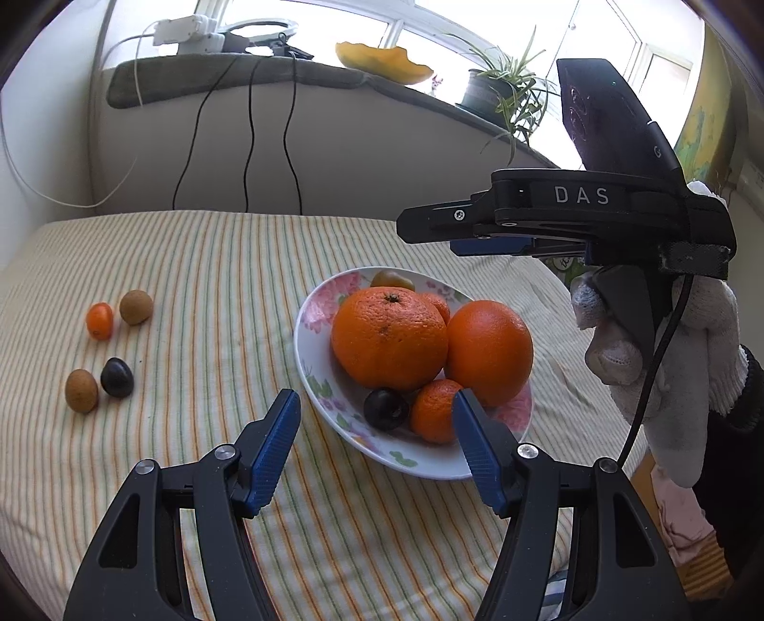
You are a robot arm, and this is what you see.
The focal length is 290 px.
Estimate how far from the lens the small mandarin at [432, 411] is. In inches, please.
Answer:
around 5.9 in
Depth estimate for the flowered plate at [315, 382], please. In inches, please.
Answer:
around 6.0 in
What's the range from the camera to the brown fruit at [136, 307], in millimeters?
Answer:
around 157 mm
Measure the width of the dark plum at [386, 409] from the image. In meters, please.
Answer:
around 0.026 m
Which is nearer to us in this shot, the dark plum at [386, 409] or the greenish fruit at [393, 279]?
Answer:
the dark plum
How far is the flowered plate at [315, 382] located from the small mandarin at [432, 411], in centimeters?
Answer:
around 6.5 cm
